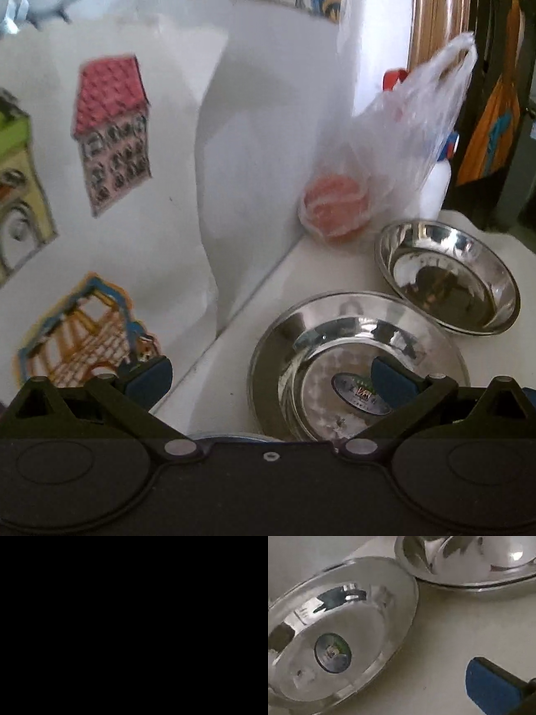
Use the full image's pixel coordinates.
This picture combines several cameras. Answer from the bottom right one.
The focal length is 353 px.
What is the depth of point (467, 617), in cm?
22.5
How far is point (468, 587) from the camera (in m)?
0.206
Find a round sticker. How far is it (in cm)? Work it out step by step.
Location: (330, 644)
Edges: (316, 661), (348, 645)
Apparent size = sqrt((348 - 316)^2 + (661 - 645)^2) = 36 px
Real size: about 2.6 cm
Depth = focal length * real size / apparent size = 353 * 2.6 / 36 = 25.5 cm
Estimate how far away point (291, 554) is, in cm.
35.6
